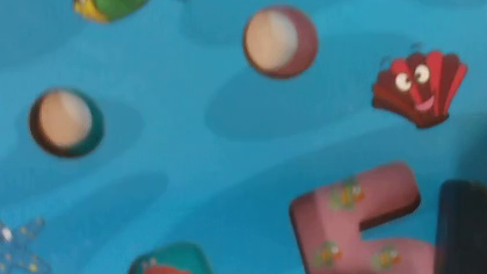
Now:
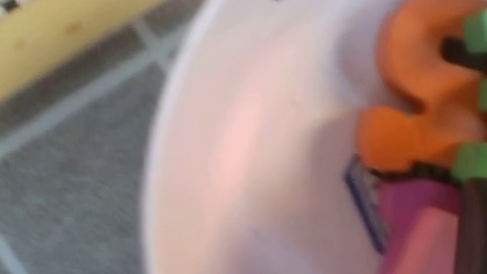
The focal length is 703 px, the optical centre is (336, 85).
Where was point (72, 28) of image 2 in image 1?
out of view
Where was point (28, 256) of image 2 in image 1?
out of view
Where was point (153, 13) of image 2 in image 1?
out of view
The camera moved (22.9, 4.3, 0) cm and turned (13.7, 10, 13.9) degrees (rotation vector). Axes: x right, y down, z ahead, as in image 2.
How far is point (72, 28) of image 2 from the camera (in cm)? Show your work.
In image 1: out of view, so can't triangulate
Estimated depth ≈ 13.9 cm
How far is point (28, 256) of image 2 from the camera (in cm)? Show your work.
In image 1: out of view, so can't triangulate
Estimated depth ≈ 13.8 cm
